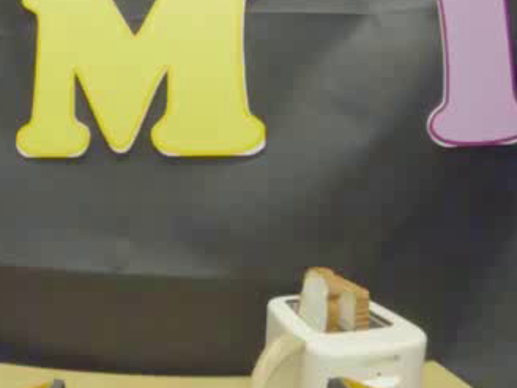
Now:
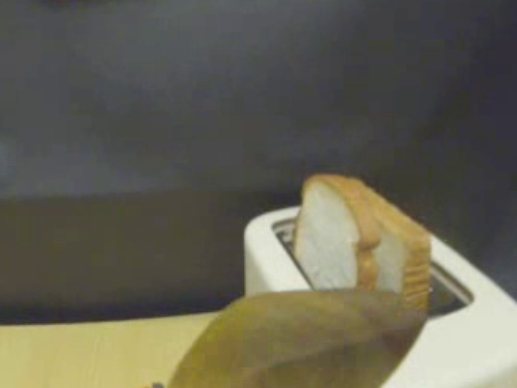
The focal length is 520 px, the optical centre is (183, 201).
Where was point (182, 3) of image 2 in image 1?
[244, 168]
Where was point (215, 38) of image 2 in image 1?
[260, 191]
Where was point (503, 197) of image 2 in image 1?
[446, 299]
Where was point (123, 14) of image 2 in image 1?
[209, 173]
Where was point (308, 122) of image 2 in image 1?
[311, 244]
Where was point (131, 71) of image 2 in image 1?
[210, 206]
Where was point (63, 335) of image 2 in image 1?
[136, 376]
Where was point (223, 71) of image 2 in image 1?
[263, 210]
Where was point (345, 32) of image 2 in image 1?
[337, 190]
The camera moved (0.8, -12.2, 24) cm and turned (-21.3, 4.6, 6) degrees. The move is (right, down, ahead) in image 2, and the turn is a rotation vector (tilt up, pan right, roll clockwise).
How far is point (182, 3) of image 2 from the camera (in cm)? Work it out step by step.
Match in image 1: (244, 168)
Lens distortion: too large to triangulate
Estimated depth ≈ 34.6 cm
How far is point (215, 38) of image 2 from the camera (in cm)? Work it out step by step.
Match in image 1: (260, 191)
Lens distortion: too large to triangulate
Estimated depth ≈ 35.6 cm
